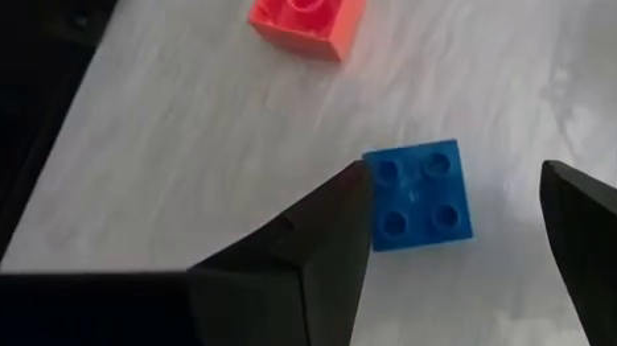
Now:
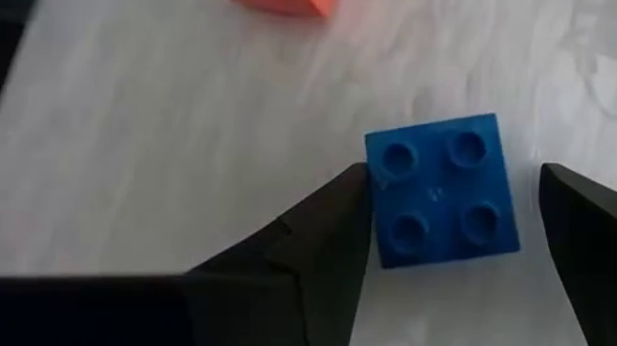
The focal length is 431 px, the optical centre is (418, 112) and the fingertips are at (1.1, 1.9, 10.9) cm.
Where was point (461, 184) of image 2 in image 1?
[433, 189]
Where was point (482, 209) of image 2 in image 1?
[447, 208]
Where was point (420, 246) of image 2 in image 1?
[402, 234]
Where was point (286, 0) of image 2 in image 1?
[314, 48]
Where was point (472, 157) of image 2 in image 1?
[440, 171]
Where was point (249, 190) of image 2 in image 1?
[268, 191]
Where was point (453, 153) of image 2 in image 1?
[427, 168]
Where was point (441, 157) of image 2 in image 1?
[419, 171]
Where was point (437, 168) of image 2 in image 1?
[416, 178]
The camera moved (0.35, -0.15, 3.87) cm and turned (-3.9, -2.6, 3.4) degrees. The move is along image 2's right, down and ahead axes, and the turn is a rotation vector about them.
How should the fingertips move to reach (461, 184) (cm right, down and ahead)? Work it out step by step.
Match in image 1: (433, 189)
Lens distortion: small
Without the rotation = (433, 189) rotated by (3.9, 2.6, -3.4) degrees = (456, 158)
Disparity in y = 158 - 184 = -26 px
Pixels from centre = 158 - 112 = 46 px
Depth = (focal length * move down - pixels from centre * move ahead) / disparity = (431 * (-0.15) - 46 * 3.87) / (-26) = (-64.65 - 178.02) / (-26) = -242.67 / (-26) = 9.3 cm
Right of the camera = (x - centre x) * depth / focal length = (461 - 418) * 9.3 / 431 = 0.9 cm
Down from the camera = (y - centre y) * depth / focal length = (184 - 112) * 9.3 / 431 = 1.6 cm
From the fingertips = (right, down, depth) - fingertips = (0.9, 1.6, 9.3) - (1.1, 1.9, 10.9) = (-0.2, -0.3, -1.6) cm
Between the fingers? yes
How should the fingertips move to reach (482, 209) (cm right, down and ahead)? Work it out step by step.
Match in image 1: (447, 208)
Lens distortion: small
Without the rotation = (447, 208) rotated by (3.9, 2.6, -3.4) degrees = (471, 176)
Disparity in y = 176 - 209 = -33 px
Pixels from centre = 176 - 112 = 64 px
Depth = (focal length * move down - pixels from centre * move ahead) / disparity = (431 * (-0.15) - 64 * 3.87) / (-33) = (-64.65 - 247.68) / (-33) = -312.33 / (-33) = 9.5 cm
Right of the camera = (x - centre x) * depth / focal length = (482 - 418) * 9.5 / 431 = 1.4 cm
Down from the camera = (y - centre y) * depth / focal length = (209 - 112) * 9.5 / 431 = 2.1 cm
From the fingertips = (right, down, depth) - fingertips = (1.4, 2.1, 9.5) - (1.1, 1.9, 10.9) = (0.3, 0.2, -1.4) cm
Between the fingers? yes
